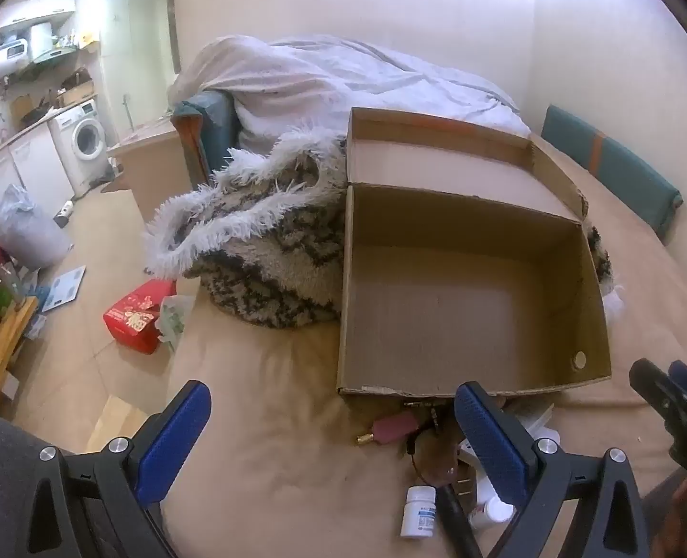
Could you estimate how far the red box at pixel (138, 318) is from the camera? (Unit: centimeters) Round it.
76 cm

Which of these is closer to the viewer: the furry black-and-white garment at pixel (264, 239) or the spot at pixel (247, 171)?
The furry black-and-white garment at pixel (264, 239)

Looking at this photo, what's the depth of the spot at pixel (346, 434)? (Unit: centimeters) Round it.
25 cm

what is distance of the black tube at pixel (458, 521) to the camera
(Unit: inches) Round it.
7 in

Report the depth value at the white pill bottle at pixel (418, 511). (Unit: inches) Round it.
7 in

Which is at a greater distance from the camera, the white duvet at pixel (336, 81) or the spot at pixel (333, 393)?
The white duvet at pixel (336, 81)

